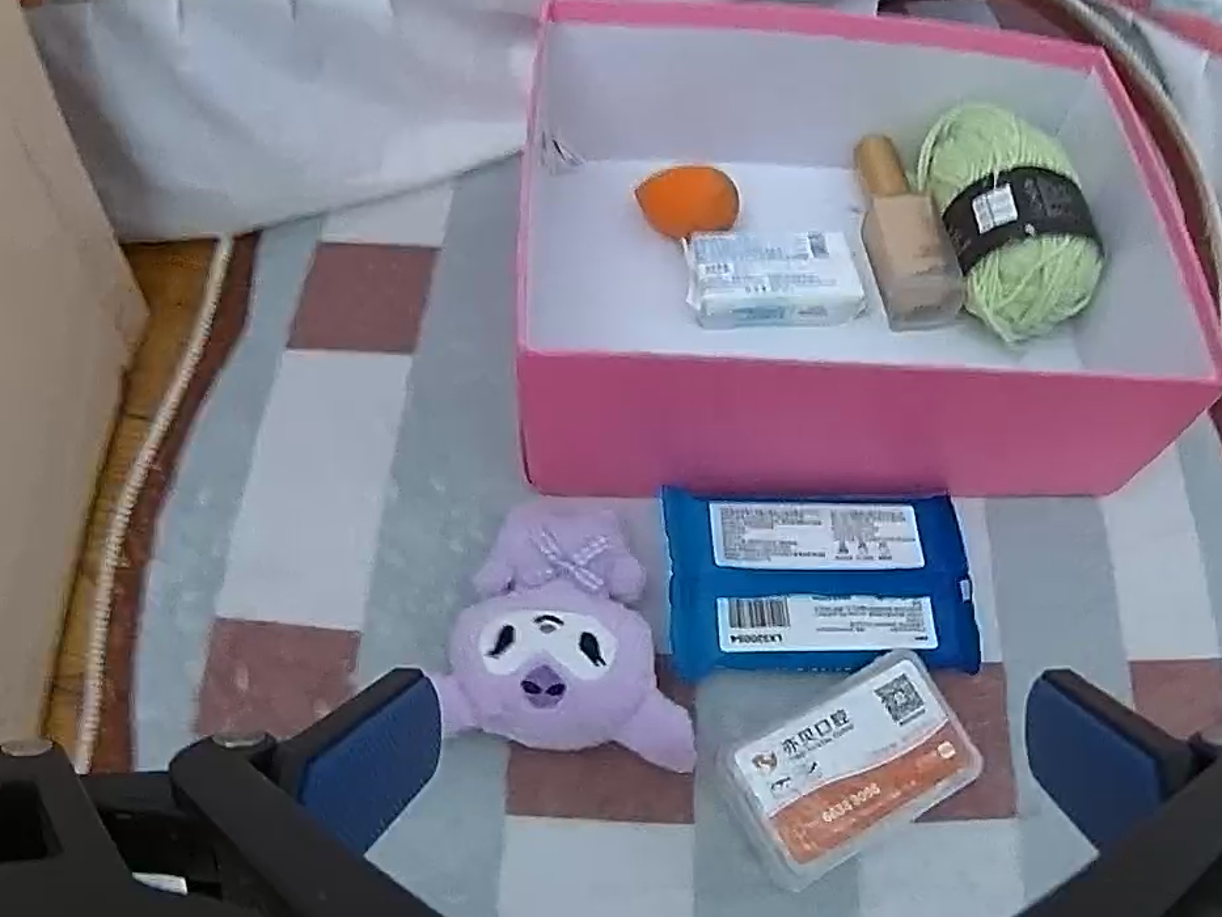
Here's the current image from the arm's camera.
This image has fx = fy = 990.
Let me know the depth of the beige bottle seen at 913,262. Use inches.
18.2 in

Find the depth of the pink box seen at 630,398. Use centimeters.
34.9 cm

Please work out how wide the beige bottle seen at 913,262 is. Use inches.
1.6 in

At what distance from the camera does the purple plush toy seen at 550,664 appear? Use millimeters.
340 mm

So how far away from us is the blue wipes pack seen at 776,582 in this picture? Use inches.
15.3 in

